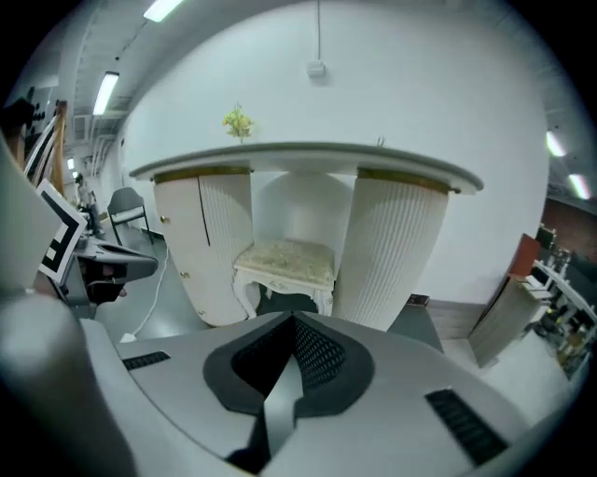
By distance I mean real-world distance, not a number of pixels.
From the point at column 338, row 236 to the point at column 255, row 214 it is 62.7 cm.
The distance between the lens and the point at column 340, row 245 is 98.3 cm.
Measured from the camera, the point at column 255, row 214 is 102.8 cm away.
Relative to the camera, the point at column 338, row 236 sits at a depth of 95.5 cm.
